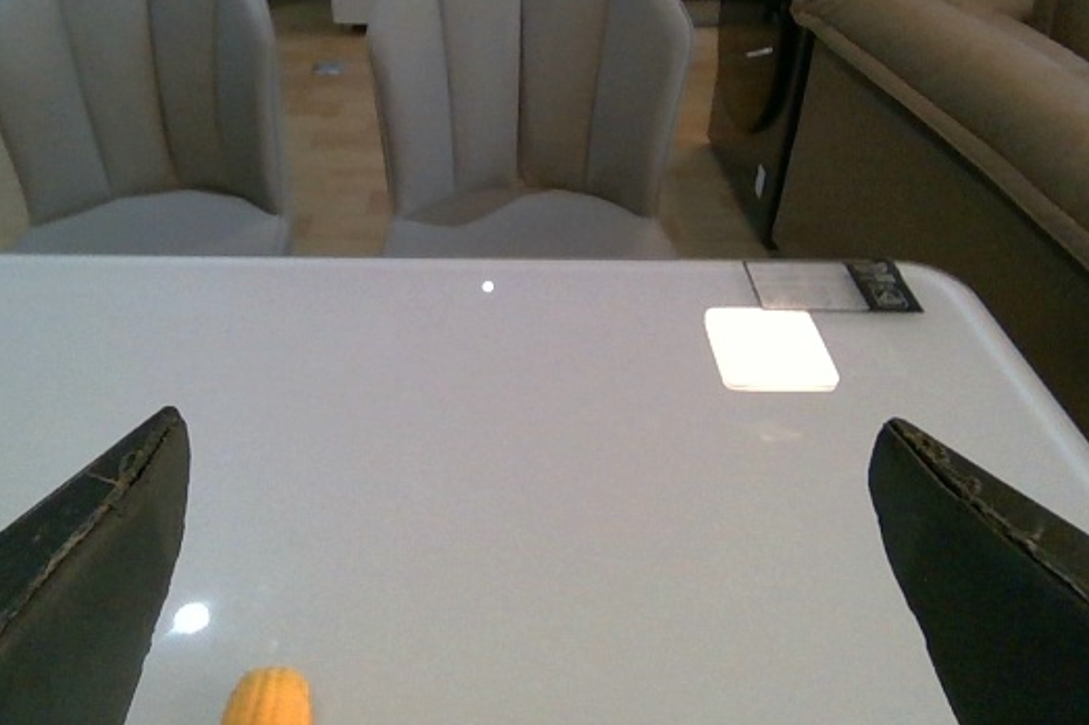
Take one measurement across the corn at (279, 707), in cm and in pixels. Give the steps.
Real size ≈ 3.9 cm
Edge pixels: (225, 707), (311, 707)
Apparent size = 311 - 225 = 86 px
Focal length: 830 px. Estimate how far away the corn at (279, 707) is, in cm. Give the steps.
Depth = focal length * real size / apparent size = 830 * 3.9 / 86 = 37.6 cm
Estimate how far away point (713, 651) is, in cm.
45.4
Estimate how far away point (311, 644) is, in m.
0.45
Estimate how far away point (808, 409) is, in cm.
61.5
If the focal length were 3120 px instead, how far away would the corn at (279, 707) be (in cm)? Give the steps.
Depth = focal length * real size / apparent size = 3120 * 3.9 / 86 = 141.5 cm
